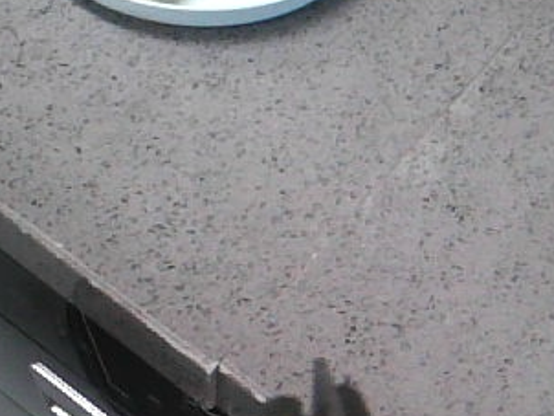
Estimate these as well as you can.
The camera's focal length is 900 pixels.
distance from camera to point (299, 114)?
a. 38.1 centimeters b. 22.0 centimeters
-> a
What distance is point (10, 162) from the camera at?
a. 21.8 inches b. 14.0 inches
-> b
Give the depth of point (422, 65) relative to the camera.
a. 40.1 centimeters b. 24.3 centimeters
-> a
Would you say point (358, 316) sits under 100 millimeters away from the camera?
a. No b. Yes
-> a
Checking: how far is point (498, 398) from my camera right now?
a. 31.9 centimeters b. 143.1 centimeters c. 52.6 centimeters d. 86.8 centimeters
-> a
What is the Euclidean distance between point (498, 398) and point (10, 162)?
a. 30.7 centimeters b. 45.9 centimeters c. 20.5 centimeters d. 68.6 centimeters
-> c
